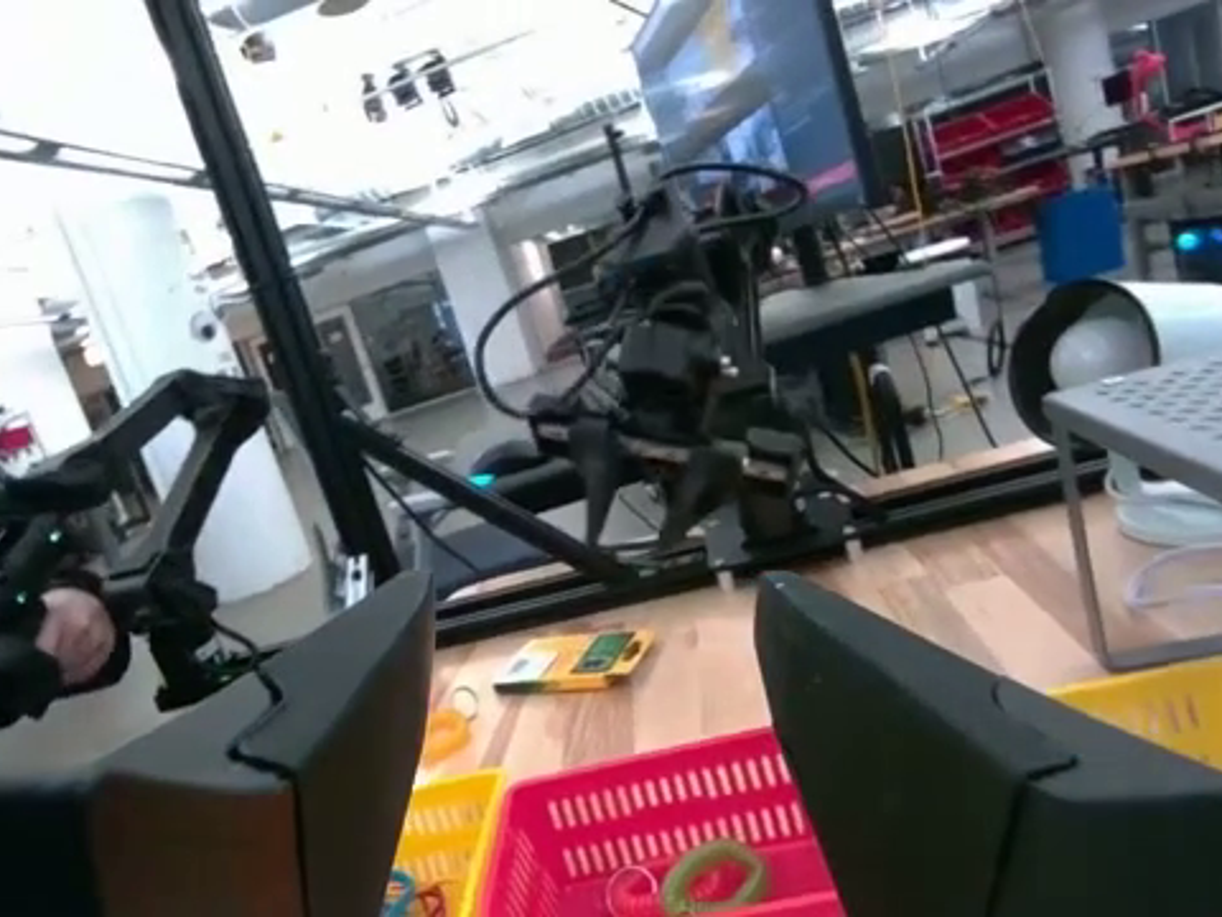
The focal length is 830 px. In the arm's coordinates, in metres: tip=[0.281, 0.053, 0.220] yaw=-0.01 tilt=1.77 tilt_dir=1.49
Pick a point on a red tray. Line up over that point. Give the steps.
Red tray: pixel (609, 816)
Where the gripper would land: below the image
Error right in the image ~ -0.030 m
Error up in the image ~ 0.268 m
Image right, in the arm's axes = (cos(yaw), sin(yaw)) = (cos(-0.01), sin(-0.01)) = (1.000, -0.010)
Image up, in the arm's axes = (-sin(yaw), cos(yaw)) = (0.010, 1.000)
Move = error right * image right + error up * image up = -0.030 * (1.000, -0.010) + 0.268 * (0.010, 1.000) = (-0.027, 0.268) m
Goal = tip + move = (0.281, 0.053) + (-0.027, 0.268) = (0.254, 0.321) m
Length of the move = sqrt((-0.027)**2 + 0.268**2) = 0.269 m
Lined up to begin with (within 0.02 m)? 0.269 >= 0.02, so no
